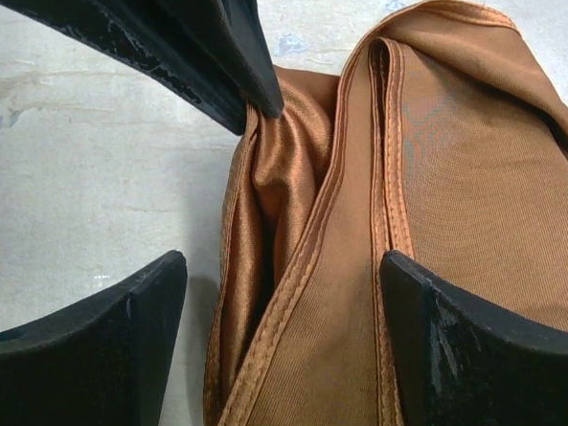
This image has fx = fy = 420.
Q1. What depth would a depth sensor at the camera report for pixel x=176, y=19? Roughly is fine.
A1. About 9 cm.

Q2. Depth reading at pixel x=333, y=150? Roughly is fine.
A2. About 14 cm.

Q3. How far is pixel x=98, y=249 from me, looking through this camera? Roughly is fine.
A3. About 17 cm.

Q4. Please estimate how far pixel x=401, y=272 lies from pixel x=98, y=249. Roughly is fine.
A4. About 12 cm.

